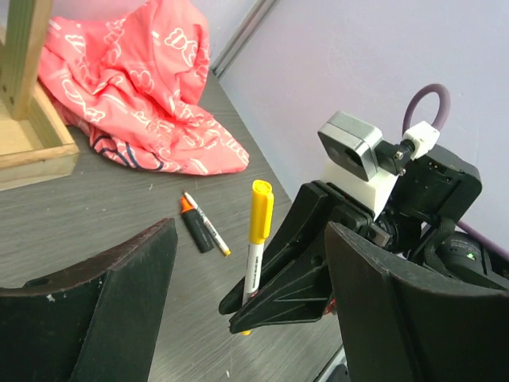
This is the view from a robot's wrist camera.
gripper axis vs the yellow-capped pen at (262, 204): inside 40 mm?
Answer: yes
Estimate how far from the lens the orange cap is. No need to be exact.
Answer: 511 mm.
how far is the yellow-capped pen in front of gripper along the direction its pointing
No need to be exact.
Answer: About 30 mm.
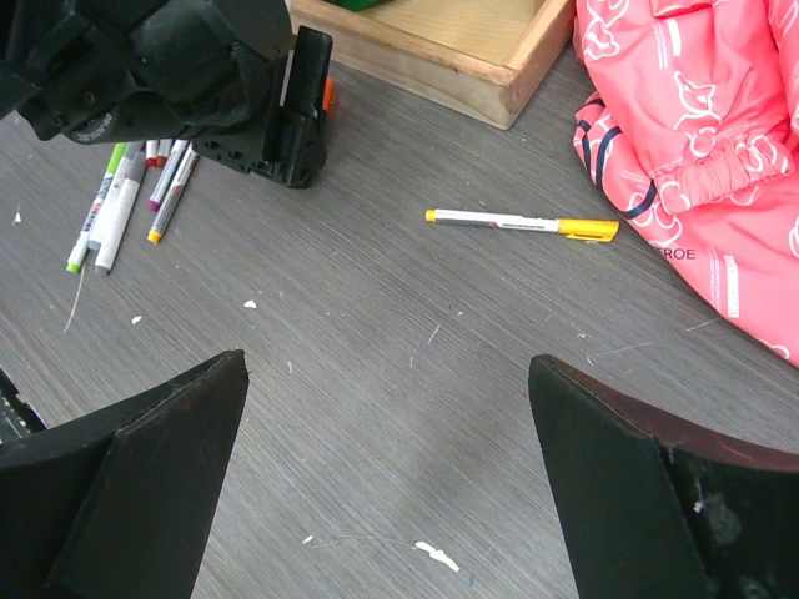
Estimate how far from the lens the pink jacket is. No need to be exact.
Answer: 305 mm.
how far is the yellow pen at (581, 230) in front of gripper along the direction its pointing
No need to be exact.
Answer: About 188 mm.
